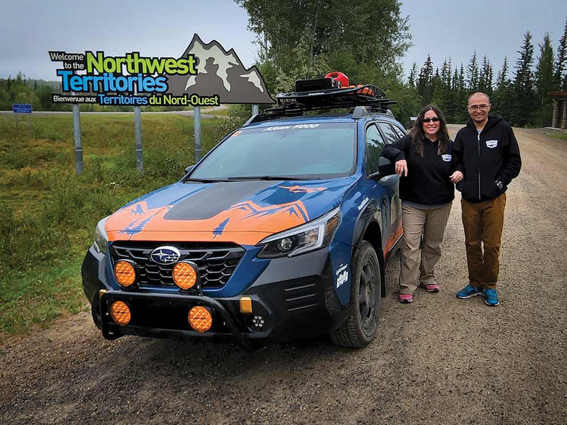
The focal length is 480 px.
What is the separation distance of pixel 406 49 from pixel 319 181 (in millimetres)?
30704

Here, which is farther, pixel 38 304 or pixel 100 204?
pixel 100 204

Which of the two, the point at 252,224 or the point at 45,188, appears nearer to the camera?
the point at 252,224

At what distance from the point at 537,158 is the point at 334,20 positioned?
1379 cm

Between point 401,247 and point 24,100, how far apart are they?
3422 cm

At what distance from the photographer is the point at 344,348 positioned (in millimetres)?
3734

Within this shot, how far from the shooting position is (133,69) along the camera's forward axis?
12969 mm

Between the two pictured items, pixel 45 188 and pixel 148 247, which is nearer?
pixel 148 247

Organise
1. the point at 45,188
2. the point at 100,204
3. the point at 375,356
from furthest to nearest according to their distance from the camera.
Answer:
the point at 45,188 → the point at 100,204 → the point at 375,356

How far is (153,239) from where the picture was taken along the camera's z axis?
10.0 feet

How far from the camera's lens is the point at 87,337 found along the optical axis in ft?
13.9

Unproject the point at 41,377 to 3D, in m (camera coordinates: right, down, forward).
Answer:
(-1.78, 1.22, 3.53)

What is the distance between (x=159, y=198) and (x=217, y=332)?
4.47 feet

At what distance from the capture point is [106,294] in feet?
10.3

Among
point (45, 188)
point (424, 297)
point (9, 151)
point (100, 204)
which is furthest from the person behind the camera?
point (9, 151)

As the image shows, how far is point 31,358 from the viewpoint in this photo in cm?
388

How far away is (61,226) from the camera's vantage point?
7.90 metres

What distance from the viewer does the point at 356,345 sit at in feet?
11.8

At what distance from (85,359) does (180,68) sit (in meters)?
11.4

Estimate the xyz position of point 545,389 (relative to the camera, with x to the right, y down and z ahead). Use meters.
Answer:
(1.68, 1.14, 3.08)

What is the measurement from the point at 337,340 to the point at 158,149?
1314 centimetres

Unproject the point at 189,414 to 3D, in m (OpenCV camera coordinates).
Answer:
(-0.57, 1.23, 2.93)

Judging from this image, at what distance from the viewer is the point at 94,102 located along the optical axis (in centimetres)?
1244
